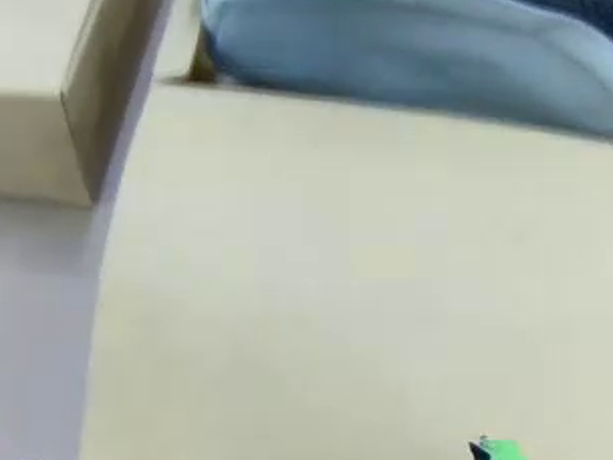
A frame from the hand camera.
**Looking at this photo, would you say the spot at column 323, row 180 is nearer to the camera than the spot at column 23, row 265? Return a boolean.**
true

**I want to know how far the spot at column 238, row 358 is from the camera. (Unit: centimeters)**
About 24.6 cm from the camera.

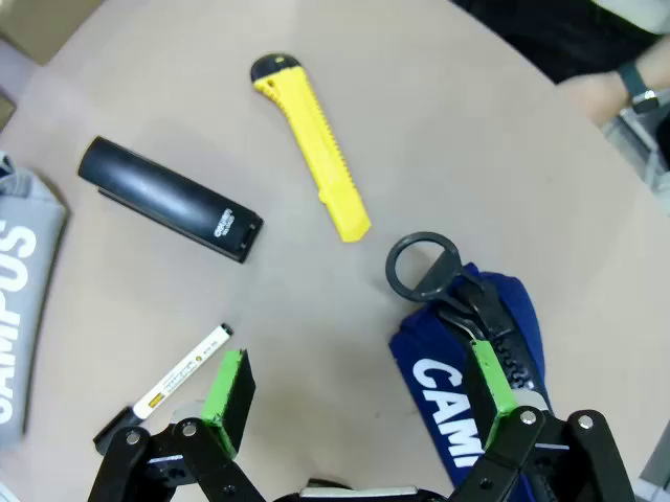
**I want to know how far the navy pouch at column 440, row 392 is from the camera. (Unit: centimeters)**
About 23.2 cm from the camera.

